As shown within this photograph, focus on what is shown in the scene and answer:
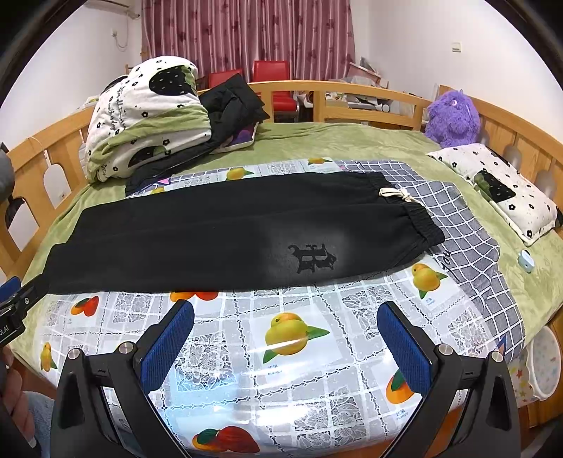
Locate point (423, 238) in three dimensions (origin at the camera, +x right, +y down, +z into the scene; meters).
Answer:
(0.255, -0.003, 0.344)

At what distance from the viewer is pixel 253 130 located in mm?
835

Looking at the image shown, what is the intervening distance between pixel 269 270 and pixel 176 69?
0.812m

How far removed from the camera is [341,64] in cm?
179.0

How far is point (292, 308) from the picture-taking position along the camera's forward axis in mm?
292

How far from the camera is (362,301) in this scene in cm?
29.1

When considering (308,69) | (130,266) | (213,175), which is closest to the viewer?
(130,266)

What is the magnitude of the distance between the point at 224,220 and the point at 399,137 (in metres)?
1.044

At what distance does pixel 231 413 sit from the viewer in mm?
180

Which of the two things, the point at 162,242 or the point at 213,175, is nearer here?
the point at 162,242

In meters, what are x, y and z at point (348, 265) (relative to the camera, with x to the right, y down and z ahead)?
(0.098, 0.039, 0.329)

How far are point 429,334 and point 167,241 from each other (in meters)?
0.459

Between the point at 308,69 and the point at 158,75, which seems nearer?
the point at 158,75

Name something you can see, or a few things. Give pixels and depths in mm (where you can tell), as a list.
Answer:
- pants (211, 236): 373 mm
- pillow (500, 190)

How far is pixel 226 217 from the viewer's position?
0.432m

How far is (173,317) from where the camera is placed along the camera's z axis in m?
0.089

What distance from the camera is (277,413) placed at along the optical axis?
183mm

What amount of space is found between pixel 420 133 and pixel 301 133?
0.795 meters
